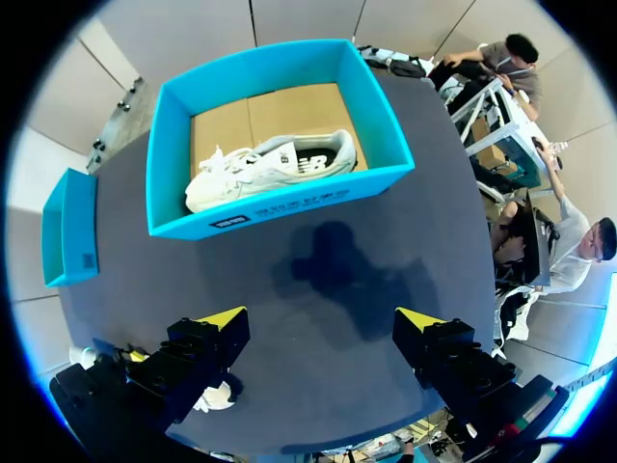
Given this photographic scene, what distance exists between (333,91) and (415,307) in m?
0.510

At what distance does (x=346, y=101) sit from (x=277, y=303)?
0.434 metres

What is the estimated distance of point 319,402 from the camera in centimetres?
34.3

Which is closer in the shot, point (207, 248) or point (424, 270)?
point (207, 248)

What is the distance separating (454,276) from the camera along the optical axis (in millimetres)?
388

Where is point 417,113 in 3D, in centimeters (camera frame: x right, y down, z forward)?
(24.5, -31.7, 40.5)

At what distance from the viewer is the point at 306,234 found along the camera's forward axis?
36.1 centimetres

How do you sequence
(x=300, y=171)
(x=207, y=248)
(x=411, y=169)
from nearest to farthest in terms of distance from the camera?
(x=411, y=169) < (x=300, y=171) < (x=207, y=248)

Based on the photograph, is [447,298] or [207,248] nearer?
[207,248]

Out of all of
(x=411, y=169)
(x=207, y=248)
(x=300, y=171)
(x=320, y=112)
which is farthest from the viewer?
(x=320, y=112)

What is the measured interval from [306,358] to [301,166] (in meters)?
0.355

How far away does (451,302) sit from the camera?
1.261 ft

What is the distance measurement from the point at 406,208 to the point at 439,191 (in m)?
0.104

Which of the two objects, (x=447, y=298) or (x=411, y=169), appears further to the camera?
(x=447, y=298)

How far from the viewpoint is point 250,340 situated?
13.39 inches

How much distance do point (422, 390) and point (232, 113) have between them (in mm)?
806

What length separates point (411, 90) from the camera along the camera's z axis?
1.346 feet

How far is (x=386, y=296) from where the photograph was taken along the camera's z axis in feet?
1.212

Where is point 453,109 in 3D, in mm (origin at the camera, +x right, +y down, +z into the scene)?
(1035, -1005, 1105)

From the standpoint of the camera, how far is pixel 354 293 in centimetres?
36.4

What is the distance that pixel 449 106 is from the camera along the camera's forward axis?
1140 millimetres

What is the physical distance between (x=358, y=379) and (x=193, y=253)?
16.88 inches

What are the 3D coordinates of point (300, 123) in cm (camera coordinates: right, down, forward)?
(-4.4, -23.1, 36.6)
